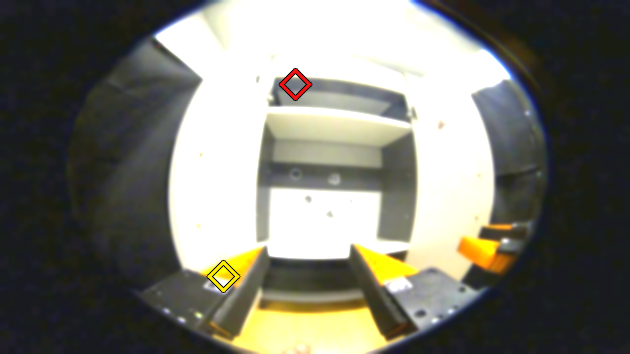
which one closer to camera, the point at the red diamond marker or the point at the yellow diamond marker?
point at the yellow diamond marker
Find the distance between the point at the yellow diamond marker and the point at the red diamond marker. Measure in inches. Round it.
15
